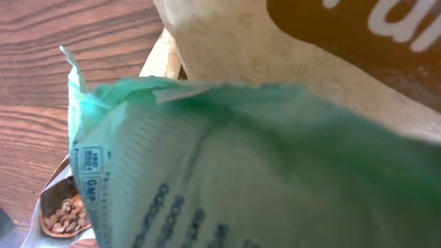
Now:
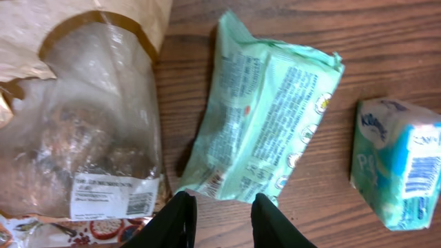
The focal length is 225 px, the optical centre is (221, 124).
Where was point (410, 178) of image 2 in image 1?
out of view
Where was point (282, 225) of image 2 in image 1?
on the gripper
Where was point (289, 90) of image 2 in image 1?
out of view
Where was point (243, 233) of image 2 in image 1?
out of view
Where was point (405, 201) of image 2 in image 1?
out of view
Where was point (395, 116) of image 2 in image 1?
out of view
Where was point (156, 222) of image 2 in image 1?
on the gripper
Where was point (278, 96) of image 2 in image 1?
out of view
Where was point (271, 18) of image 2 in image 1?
out of view
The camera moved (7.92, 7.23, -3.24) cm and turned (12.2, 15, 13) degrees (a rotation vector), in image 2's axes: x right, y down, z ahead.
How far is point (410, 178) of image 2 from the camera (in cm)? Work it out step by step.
Match in image 1: out of view, so can't triangulate
Estimated depth ≈ 12.5 cm
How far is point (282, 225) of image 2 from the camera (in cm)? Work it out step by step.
Match in image 1: it moves with the camera, so can't triangulate
Estimated depth ≈ 6.5 cm
